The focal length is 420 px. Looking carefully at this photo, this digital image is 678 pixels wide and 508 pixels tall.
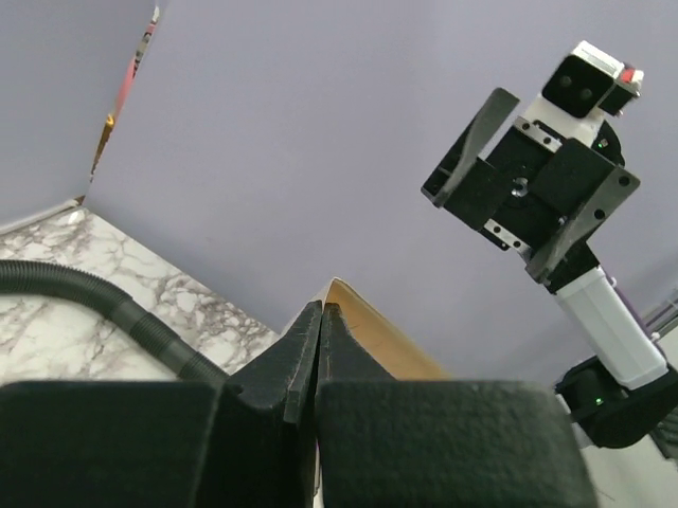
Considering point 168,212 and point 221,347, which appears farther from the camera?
point 168,212

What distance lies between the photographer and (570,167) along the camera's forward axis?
1.044 feet

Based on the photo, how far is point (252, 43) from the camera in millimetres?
701

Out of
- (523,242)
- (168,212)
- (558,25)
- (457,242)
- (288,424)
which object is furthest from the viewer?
(168,212)

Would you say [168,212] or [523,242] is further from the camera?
[168,212]

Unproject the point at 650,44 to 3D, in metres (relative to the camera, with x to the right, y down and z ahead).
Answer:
(0.465, -0.323, 0.619)

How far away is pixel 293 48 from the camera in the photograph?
69.5 cm

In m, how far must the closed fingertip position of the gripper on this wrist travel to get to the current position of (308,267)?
0.695

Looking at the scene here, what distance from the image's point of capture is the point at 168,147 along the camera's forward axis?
2.597 feet

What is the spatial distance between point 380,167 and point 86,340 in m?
0.544

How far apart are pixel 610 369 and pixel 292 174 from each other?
1.900 ft

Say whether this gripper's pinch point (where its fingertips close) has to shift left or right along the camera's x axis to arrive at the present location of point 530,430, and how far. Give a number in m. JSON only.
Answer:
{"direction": "right", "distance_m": 0.021}

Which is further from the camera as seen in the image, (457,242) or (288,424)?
(457,242)

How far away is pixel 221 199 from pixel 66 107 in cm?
28.7

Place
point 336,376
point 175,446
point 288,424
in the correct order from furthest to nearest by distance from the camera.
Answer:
point 336,376 > point 288,424 > point 175,446

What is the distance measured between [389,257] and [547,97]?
502mm

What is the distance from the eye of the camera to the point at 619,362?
46.3 cm

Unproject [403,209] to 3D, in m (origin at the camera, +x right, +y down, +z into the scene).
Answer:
(0.112, -0.093, 0.771)

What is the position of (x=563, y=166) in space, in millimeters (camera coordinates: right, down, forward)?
(171, -72, 320)

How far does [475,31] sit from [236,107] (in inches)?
16.50

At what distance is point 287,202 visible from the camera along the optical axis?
798mm

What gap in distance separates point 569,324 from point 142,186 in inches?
35.16

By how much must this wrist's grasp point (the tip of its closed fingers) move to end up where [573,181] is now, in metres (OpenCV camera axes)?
(0.185, -0.079, 0.170)

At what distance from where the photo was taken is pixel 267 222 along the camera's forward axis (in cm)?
81.8

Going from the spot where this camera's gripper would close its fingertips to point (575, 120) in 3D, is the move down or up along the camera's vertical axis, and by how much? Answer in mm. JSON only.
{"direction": "up", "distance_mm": 129}

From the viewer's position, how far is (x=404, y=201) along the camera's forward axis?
76.6 cm

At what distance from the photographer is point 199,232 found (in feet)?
2.779
